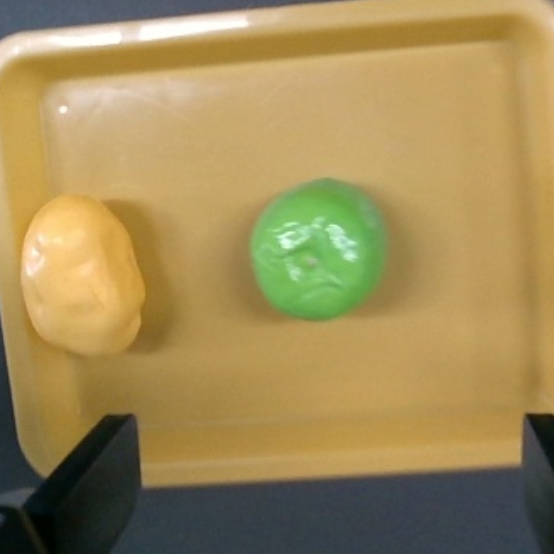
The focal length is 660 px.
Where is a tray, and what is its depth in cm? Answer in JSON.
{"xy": [436, 102], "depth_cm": 37.2}
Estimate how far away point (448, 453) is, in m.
0.38
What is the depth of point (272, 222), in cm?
32.2
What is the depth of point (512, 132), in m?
0.37
